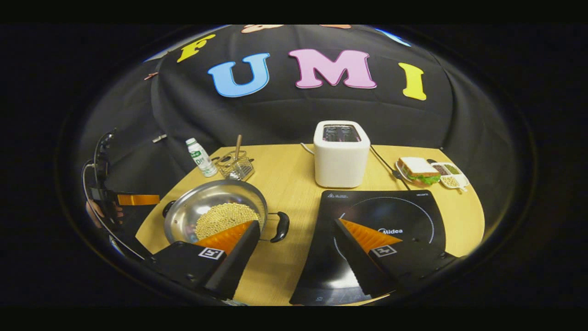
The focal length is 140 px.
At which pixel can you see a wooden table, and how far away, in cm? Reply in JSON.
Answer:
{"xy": [294, 170], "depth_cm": 49.1}

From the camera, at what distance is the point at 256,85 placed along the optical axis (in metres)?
0.548

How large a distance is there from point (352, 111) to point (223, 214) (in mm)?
697

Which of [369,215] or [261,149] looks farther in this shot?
[261,149]

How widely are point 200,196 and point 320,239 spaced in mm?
355

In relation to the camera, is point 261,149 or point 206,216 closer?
point 206,216

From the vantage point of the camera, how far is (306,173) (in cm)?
46.7

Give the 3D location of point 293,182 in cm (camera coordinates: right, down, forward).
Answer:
(-0.3, 2.2, 43.7)

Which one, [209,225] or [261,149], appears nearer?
[209,225]

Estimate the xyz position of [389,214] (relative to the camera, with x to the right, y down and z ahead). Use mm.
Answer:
(195, 88, 222)

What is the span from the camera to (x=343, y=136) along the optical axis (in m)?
0.316

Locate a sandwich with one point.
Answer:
[417,168]

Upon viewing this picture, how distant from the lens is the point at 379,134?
23.33 inches

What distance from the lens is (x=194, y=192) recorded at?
332mm

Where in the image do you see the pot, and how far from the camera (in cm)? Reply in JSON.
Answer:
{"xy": [202, 209], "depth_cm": 32.6}

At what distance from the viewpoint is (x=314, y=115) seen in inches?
24.82

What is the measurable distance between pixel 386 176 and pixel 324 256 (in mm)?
341

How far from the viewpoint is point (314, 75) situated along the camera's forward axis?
46.3 centimetres

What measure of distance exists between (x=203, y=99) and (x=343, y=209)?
96.4cm

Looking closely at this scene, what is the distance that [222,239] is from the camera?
9.4cm
